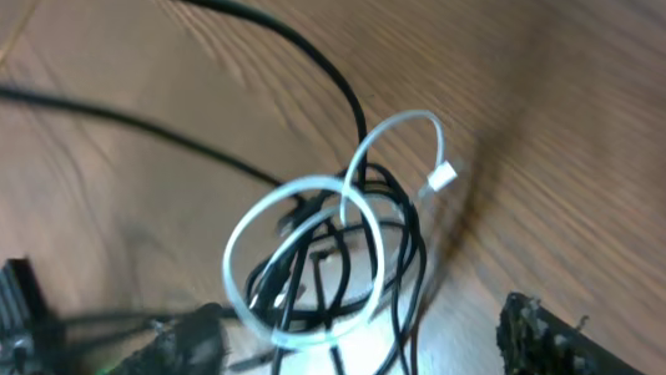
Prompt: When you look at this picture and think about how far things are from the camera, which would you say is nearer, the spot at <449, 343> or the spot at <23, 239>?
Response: the spot at <449, 343>

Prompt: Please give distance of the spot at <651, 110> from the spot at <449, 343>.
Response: 20.0 cm

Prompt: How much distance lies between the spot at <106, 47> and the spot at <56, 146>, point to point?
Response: 15.7 cm

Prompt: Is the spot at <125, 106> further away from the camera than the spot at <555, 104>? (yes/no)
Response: yes

